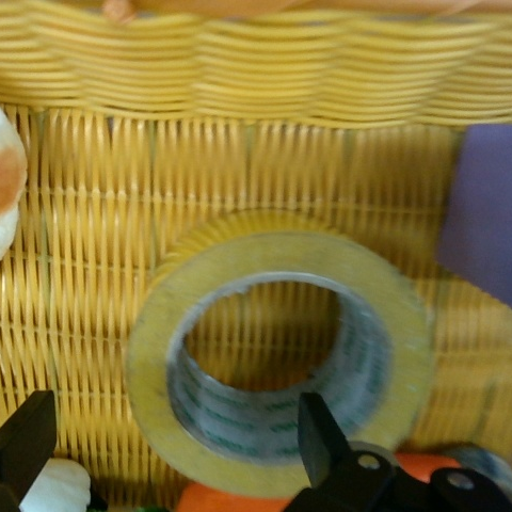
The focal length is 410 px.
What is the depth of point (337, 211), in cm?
18.4
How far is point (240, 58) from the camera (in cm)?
13.5
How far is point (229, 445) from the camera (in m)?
0.171
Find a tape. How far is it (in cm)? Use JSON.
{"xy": [226, 436], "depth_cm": 17.5}
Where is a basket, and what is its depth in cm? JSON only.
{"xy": [164, 123], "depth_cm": 17.4}
